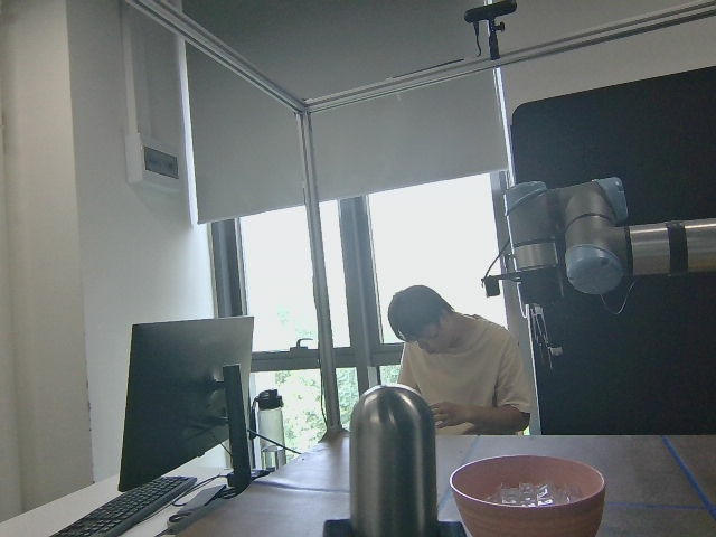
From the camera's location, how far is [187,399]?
1159 millimetres

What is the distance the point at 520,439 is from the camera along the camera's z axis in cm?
121.3

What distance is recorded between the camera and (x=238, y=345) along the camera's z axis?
54.79 inches

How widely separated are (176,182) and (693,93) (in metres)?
2.397

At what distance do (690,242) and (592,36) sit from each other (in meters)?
0.670

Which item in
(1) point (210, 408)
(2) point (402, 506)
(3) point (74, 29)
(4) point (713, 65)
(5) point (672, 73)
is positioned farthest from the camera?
(3) point (74, 29)

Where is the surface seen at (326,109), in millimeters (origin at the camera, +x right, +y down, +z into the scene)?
(-89, -449, 1440)

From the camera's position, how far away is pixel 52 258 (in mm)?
2204

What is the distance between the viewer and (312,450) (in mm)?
1273

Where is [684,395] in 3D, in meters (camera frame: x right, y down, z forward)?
(1.187, 0.453, 1.891)

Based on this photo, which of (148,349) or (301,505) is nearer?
(301,505)

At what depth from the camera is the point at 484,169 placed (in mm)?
2436

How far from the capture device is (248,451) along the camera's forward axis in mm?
1222

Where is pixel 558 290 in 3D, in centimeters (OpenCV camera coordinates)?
(33.7, 3.2, 87.5)

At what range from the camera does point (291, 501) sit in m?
0.953

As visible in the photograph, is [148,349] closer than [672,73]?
Yes

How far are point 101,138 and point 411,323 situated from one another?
5.516 feet

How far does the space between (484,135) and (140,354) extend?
75.78 inches

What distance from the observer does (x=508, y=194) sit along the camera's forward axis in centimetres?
92.9

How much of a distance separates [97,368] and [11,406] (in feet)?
1.442

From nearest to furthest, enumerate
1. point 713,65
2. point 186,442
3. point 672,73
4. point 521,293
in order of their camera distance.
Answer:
point 521,293, point 186,442, point 713,65, point 672,73

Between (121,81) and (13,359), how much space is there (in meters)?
1.384

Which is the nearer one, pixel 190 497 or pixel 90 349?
pixel 190 497
